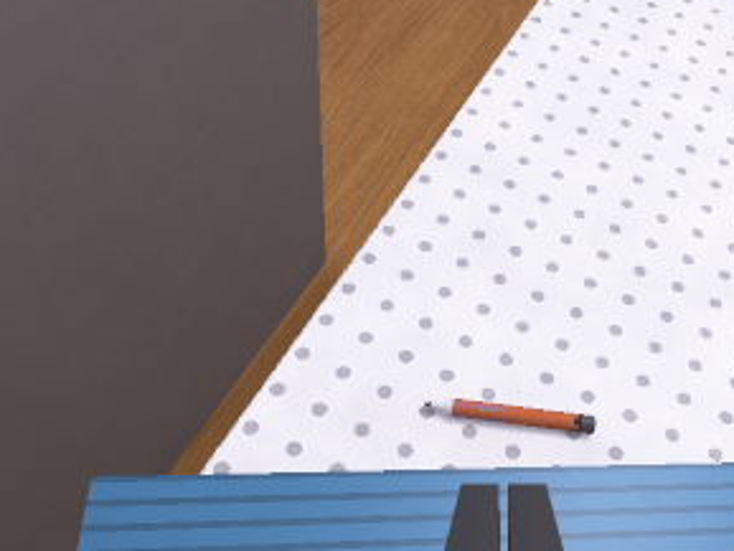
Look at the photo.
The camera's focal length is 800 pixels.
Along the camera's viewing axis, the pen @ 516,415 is 16.6 inches out.
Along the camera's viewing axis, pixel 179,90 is 32.4 inches out.
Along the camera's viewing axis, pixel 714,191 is 21.2 inches out.
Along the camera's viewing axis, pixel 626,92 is 23.5 inches out.
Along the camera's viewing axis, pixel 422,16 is 72.1 inches out.
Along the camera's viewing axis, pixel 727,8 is 26.3 inches out.
